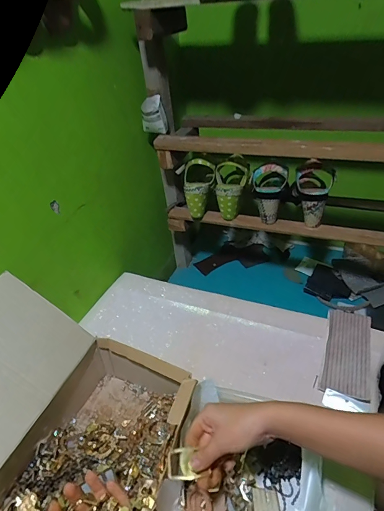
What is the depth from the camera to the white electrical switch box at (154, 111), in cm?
82.3
